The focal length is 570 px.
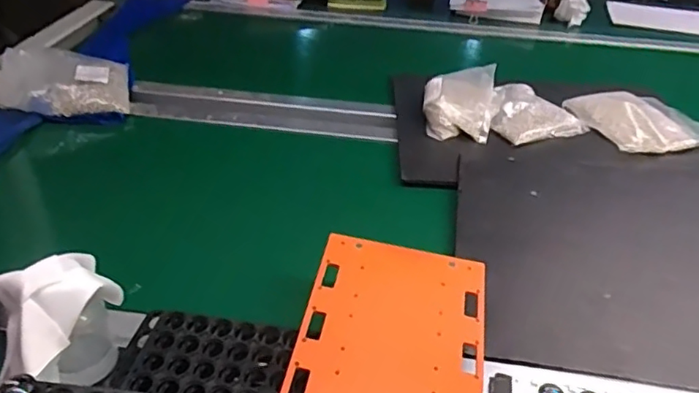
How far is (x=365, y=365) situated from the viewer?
47.4cm

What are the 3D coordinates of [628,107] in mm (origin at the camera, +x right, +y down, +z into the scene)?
(448, -144, 914)

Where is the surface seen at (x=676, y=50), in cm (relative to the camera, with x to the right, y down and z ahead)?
(77.0, -34.3, 133.8)

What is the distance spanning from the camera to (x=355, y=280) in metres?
0.543

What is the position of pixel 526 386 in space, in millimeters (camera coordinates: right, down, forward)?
(163, 175, 524)

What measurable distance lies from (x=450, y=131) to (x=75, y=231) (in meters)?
0.685

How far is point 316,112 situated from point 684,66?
0.964 m

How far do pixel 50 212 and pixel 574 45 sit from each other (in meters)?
1.221

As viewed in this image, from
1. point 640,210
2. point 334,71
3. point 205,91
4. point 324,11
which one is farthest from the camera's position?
point 334,71

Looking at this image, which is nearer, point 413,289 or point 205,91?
point 413,289

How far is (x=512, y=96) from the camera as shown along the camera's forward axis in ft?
3.164

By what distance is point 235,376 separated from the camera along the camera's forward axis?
1.637ft

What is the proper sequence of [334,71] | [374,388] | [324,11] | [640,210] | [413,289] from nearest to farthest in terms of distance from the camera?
[374,388] < [413,289] < [640,210] < [324,11] < [334,71]

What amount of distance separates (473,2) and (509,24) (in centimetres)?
10.8

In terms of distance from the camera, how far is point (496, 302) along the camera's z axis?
603 mm

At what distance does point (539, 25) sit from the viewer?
1344 mm

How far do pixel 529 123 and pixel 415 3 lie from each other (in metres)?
0.651

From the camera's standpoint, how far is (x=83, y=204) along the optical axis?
0.992 m

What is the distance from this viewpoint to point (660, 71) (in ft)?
4.498

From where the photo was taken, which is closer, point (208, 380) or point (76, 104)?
point (208, 380)

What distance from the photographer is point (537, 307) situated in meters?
0.602

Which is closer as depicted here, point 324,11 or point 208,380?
point 208,380

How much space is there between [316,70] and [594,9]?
0.990m
